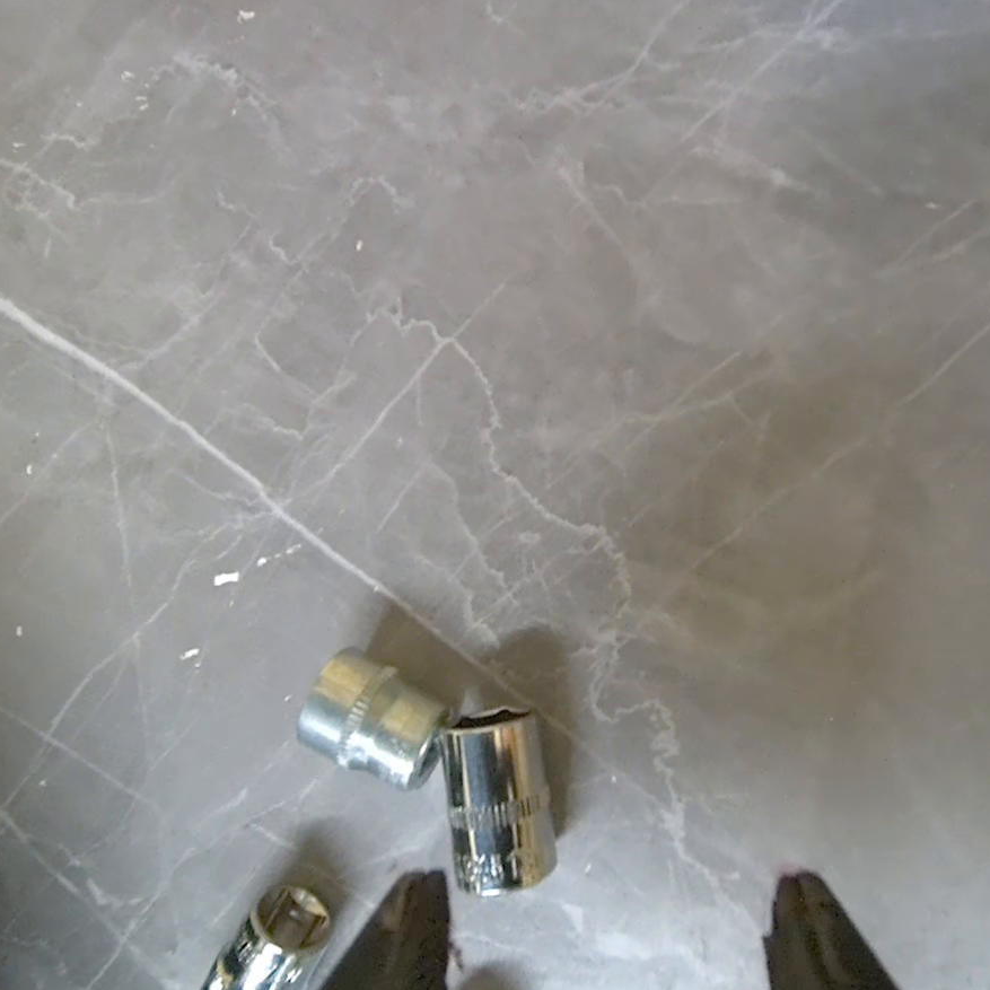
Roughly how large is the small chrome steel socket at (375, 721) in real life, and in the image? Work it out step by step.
Actual size ≈ 2.4 cm
Edge pixels: (313, 688), (436, 755)
Size in pixels = √((436 - 313)² + (755 - 688)²) = 140 px
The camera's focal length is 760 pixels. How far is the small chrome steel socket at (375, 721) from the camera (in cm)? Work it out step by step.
Distance from the camera = focal length · actual size / size in pixels = 760 · 2.4 / 140 = 13.0 cm
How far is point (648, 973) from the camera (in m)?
0.14
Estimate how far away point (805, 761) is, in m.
0.13
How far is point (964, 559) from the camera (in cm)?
12.5
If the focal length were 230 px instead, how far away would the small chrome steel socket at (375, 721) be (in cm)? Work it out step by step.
Distance from the camera = focal length · actual size / size in pixels = 230 · 2.4 / 140 = 3.9 cm
